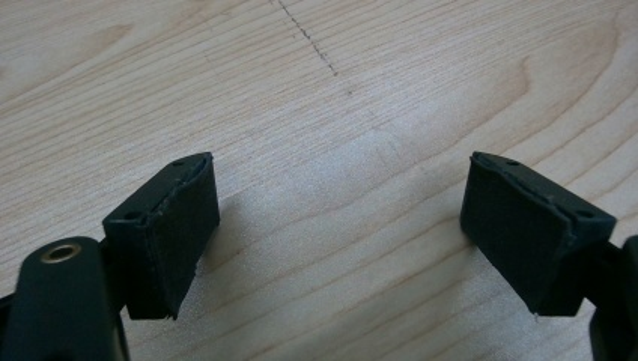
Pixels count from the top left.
camera to the point at [410, 217] longer than camera to the point at [571, 21]?
Answer: No
Estimate depth: the point at [407, 179]. Give it in inches.
Answer: 4.3
Is the point at [577, 280] further away from the camera than the point at [30, 92]?
Answer: No
How far back from the lens is the point at [634, 173] in inches?
Answer: 4.4
